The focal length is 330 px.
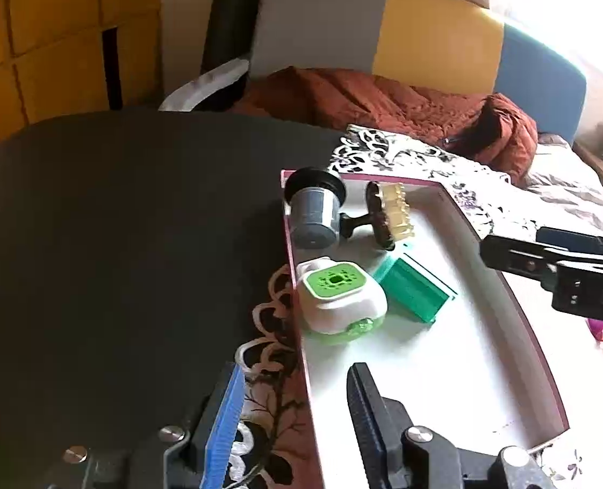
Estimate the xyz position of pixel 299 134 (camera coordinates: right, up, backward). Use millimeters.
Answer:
(-3, 165, -477)

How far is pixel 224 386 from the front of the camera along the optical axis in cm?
9.4

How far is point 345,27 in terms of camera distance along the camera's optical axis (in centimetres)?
82.9

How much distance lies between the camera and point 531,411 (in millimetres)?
189

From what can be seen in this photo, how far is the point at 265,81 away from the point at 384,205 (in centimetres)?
73.8

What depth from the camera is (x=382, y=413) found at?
8.1cm

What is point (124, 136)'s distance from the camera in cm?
44.8

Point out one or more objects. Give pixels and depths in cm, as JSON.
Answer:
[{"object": "dark round table", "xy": [97, 240], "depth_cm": 27.9}, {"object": "black lid", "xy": [314, 179], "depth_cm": 28.8}, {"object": "wooden peg brush", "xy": [390, 213], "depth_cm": 26.8}]

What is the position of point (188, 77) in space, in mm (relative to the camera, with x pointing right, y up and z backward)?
(-477, 738, -1243)

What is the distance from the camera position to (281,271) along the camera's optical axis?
0.274m

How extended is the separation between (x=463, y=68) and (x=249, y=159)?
2.657 ft

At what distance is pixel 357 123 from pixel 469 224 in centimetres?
42.3

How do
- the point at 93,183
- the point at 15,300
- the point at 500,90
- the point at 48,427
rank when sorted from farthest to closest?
1. the point at 500,90
2. the point at 93,183
3. the point at 15,300
4. the point at 48,427

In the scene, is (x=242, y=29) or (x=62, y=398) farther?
(x=242, y=29)

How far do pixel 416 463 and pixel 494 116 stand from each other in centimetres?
82.9

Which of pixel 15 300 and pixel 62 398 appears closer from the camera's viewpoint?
pixel 62 398

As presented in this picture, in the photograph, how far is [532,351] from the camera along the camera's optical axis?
0.681 feet

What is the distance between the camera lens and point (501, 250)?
0.151 metres
